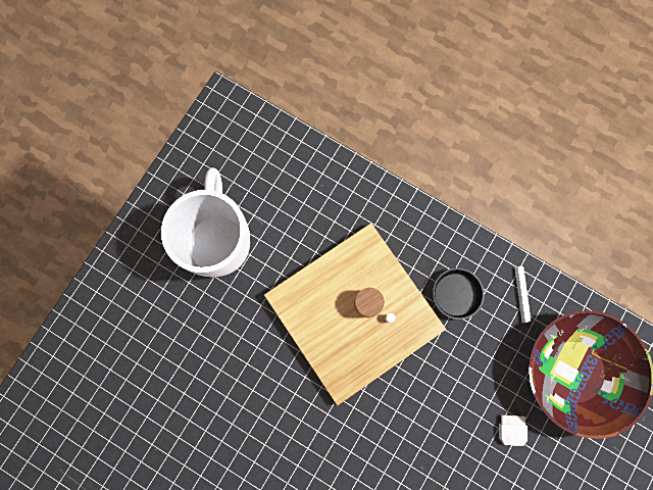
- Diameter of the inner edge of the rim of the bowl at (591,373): 0.121 m
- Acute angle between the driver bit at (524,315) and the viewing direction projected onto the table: 7°
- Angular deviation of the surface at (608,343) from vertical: 40°
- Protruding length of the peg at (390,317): 0.014 m
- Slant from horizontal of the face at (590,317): 61°
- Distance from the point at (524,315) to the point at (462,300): 0.068 m
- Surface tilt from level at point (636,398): 59°
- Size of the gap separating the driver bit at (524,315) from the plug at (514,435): 0.098 m
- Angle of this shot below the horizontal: 80°
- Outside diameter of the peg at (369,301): 0.030 m
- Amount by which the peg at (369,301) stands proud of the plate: 0.029 m
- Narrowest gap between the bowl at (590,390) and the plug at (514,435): 0.027 m
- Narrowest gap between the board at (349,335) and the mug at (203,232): 0.040 m
